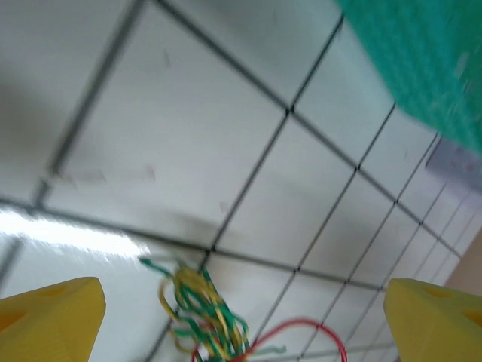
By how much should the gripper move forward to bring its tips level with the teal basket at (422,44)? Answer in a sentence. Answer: The approach-axis offset between the TCP and the teal basket is 8.2cm.
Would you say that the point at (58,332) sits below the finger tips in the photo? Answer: Yes.
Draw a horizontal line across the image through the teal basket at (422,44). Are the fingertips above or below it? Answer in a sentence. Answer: In the image, the fingertips are below the teal basket at (422,44).
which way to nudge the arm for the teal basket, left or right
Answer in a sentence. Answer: With respect to the fingers, the teal basket is located on the right.
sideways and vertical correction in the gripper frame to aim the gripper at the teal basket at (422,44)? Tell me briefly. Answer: Go 8.3cm right and 6.9cm up.
